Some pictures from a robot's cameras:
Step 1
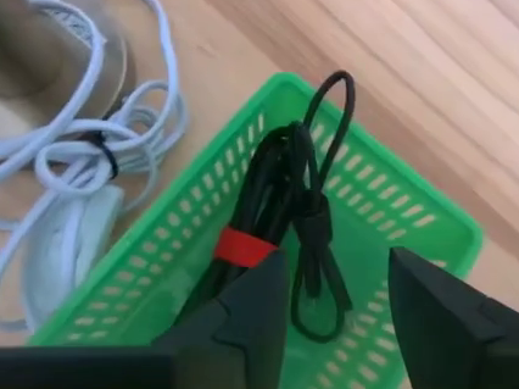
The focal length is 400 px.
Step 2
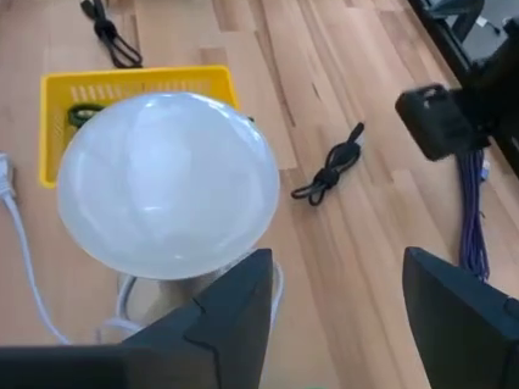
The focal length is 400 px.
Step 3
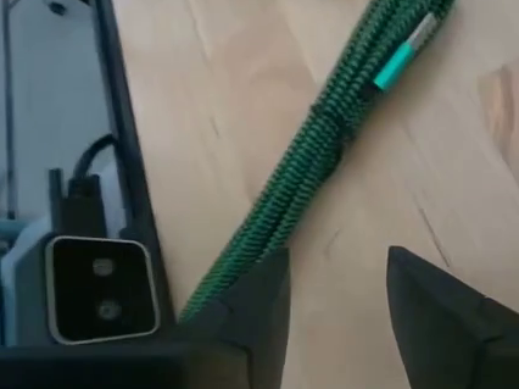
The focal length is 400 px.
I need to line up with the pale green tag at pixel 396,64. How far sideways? 1.9 cm right
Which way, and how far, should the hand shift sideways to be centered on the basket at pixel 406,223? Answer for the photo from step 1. 3.7 cm right
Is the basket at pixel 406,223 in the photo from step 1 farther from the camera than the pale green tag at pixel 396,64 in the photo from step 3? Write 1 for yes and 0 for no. 1
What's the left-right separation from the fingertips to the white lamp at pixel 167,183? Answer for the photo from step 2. 6.8 cm left
